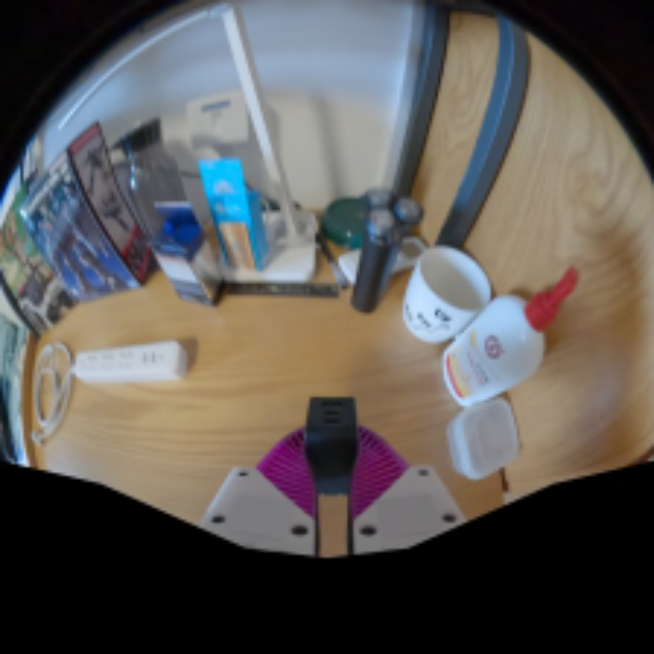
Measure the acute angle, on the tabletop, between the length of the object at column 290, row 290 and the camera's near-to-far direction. 85 deg
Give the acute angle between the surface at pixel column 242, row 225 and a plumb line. 1 deg
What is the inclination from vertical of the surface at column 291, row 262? 84 deg
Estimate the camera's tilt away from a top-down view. 30 deg
